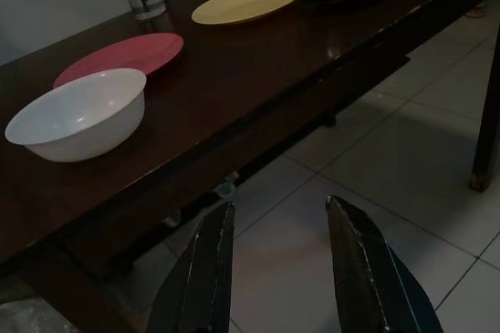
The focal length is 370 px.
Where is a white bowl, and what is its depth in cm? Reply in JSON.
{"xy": [83, 119], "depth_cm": 42.9}
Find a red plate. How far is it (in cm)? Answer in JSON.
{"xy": [146, 53], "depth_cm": 60.1}
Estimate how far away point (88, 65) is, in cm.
60.7
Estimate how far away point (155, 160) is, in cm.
34.7
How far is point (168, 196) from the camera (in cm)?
36.0
